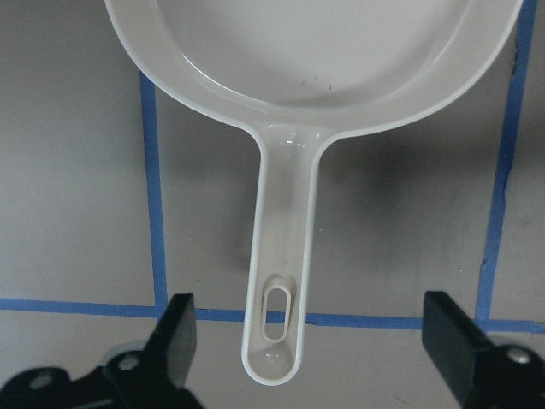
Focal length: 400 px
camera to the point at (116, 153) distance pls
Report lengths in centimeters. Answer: It's 28.2cm away.
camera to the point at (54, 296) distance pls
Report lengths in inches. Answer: Approximately 12.3in.
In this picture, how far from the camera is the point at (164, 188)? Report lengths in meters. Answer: 0.285m.
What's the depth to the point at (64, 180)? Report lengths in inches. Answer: 11.4in, roughly.
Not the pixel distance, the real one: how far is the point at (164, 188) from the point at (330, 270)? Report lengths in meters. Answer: It comes to 0.133m.
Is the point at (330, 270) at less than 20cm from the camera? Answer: No.
